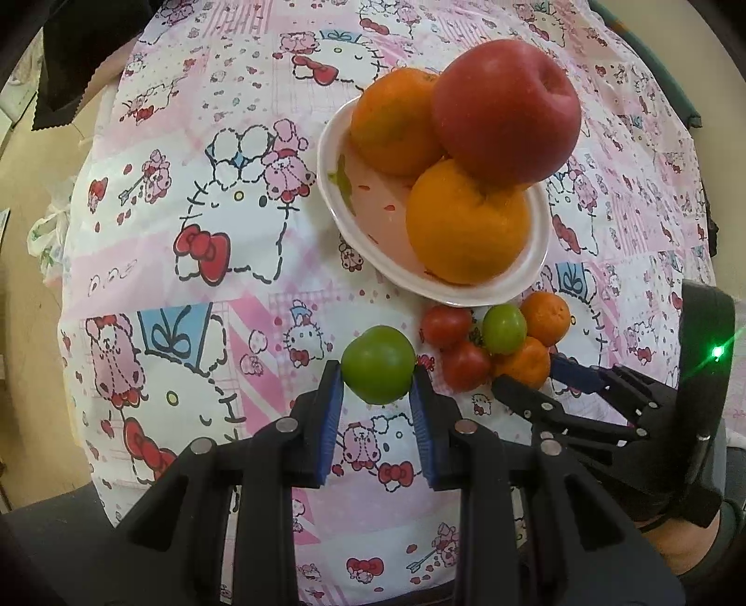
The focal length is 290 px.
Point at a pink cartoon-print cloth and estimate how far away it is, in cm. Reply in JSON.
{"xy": [196, 261], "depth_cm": 14.9}
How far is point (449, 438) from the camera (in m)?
0.08
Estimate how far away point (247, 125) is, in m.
0.18
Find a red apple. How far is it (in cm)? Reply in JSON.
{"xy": [507, 104], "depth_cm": 9.1}
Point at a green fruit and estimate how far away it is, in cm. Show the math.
Position in the image: (379, 364)
Opposite edges: (352, 391), (409, 341)
Size in pixels = √((409 − 352)² + (391 − 341)²) = 76 px
Actual size ≈ 3.1 cm
Distance = focal length × actual size / size in pixels = 290 × 3.1 / 76 = 11.8 cm
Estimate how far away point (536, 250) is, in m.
0.21
